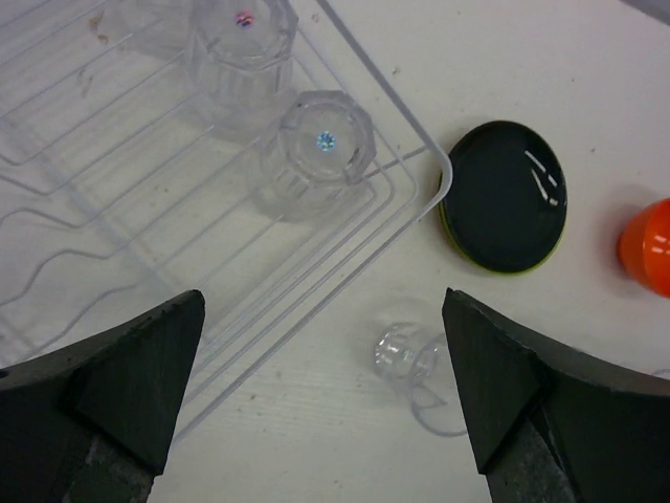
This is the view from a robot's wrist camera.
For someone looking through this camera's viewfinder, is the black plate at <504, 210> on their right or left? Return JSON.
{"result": "right"}
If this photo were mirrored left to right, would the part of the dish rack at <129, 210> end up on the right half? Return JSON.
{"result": "yes"}
